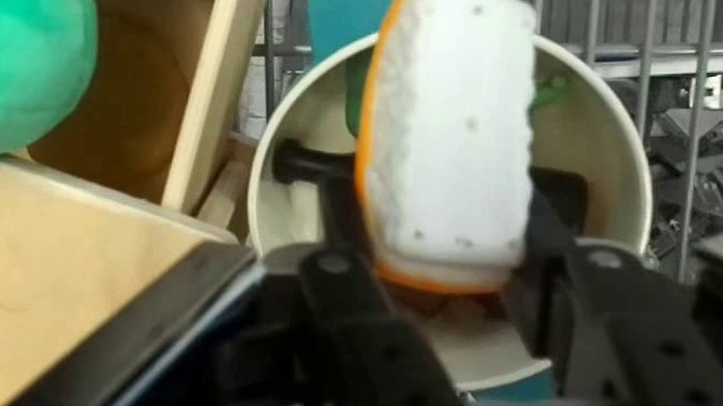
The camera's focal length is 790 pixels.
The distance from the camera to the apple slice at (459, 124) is 15.3 centimeters.
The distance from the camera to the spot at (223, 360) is 10.9 centimeters.
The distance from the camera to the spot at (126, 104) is 27.5 centimeters.
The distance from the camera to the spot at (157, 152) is 27.5 centimeters.
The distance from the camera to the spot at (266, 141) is 25.3 centimeters.
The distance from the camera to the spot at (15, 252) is 21.1 centimeters.
